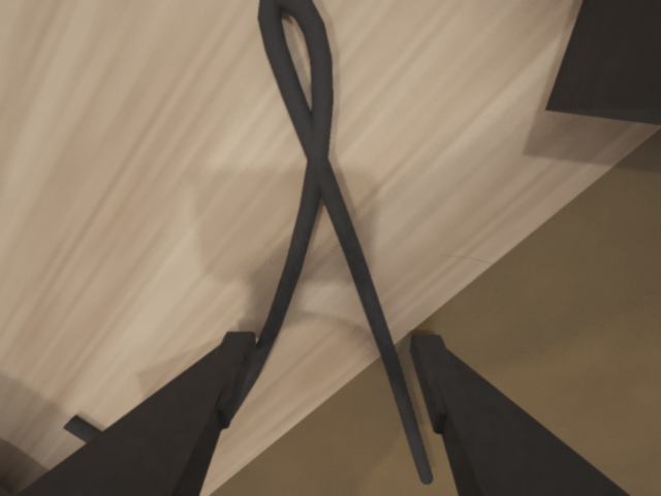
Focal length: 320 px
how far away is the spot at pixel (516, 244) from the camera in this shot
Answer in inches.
4in.

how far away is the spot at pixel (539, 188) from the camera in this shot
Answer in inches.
3in.

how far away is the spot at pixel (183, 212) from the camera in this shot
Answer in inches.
4in.

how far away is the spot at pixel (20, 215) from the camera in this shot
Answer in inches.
4in.

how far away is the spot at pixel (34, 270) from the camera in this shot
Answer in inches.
4in.

